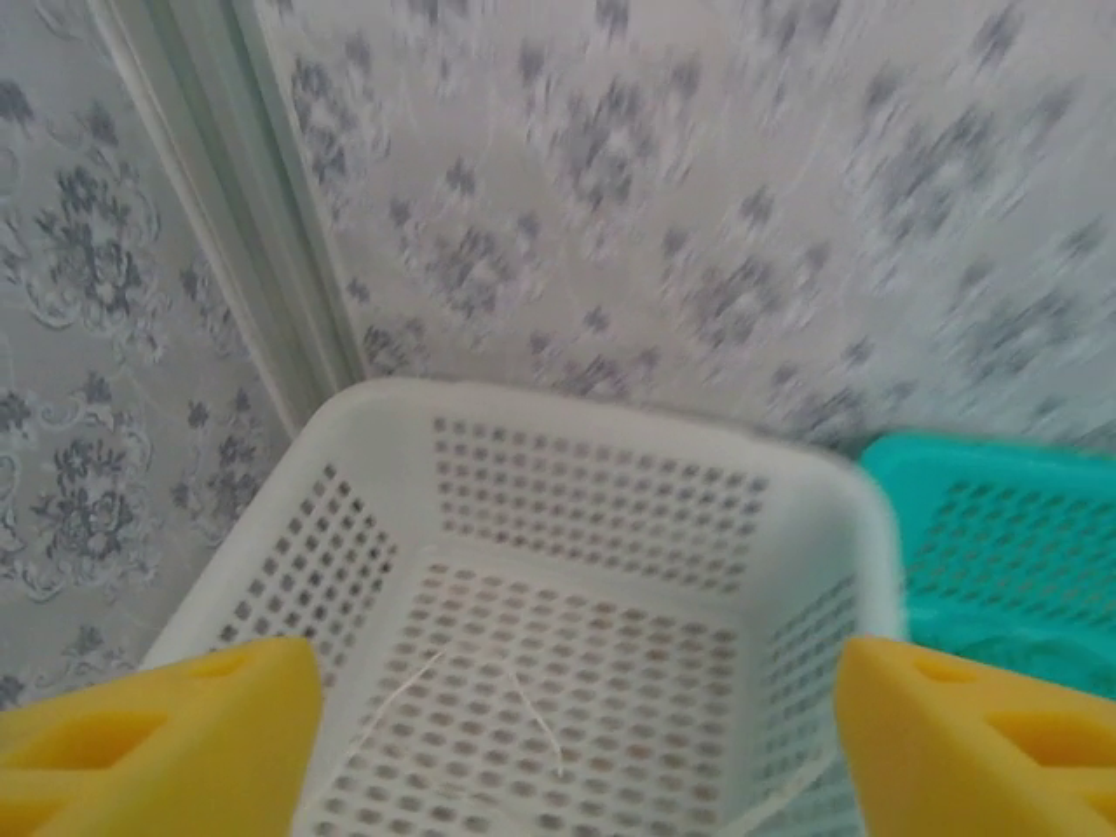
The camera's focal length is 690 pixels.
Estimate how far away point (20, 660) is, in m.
0.212
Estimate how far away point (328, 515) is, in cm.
32.4
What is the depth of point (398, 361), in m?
0.355
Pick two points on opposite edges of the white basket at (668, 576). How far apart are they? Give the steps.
Real size ≈ 27.3 cm
Opposite edges: (182, 606), (897, 612)
Apparent size = sqrt((897 - 182)^2 + (612 - 606)^2) = 715 px
